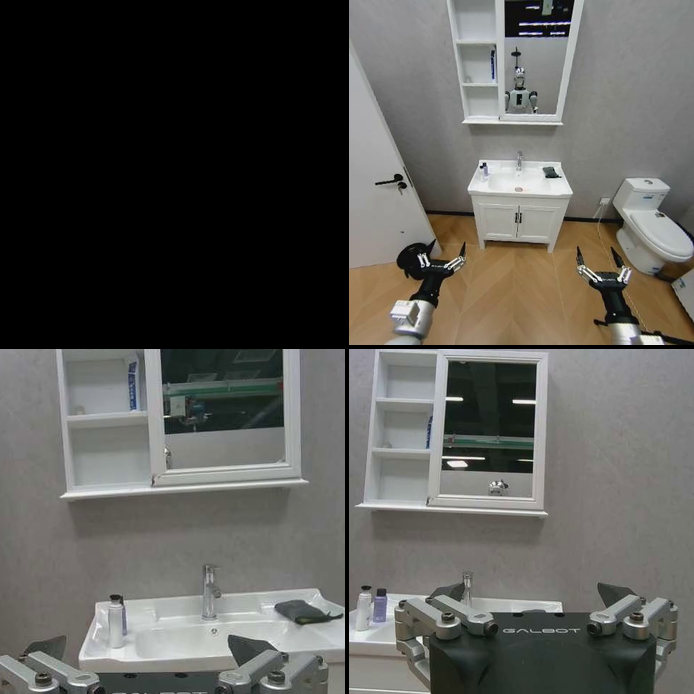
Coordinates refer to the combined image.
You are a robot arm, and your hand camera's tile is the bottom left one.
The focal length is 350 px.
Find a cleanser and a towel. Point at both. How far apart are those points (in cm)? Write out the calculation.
Cleanser: at (115, 624), depth ≈ 95.0 cm
Towel: at (301, 610), depth ≈ 109.4 cm
Gap across the image ≈ 58.0 cm
Depth gap = 109.4 - 95.0 = 14.4 cm
Distance = √(gap across the image² + depth gap²) = √(58.0² + 14.4²) = 59.8 cm
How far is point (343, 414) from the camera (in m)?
1.150
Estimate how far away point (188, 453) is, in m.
1.110
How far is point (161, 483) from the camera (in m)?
1.086
